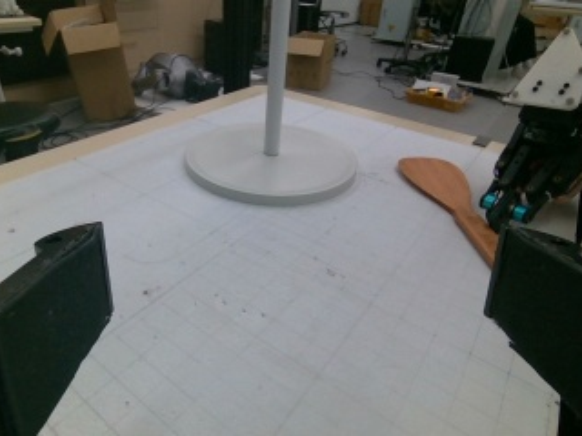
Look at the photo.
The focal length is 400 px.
The range from the camera to point <511, 200> is fifteen inches.
Checking point <248, 162> against point <228, 295>, the farther from the camera turns out to be point <248, 162>.
The distance between the lens and the spatula at <439, 182> is nineteen inches.
Between point <530, 37> and point <315, 247>, the one closer to the camera is point <315, 247>.
In this image, the depth of point <108, 184> is roughly sixteen inches.
Measured point to point, point <108, 184> and point <526, 191> are sixteen inches apart.
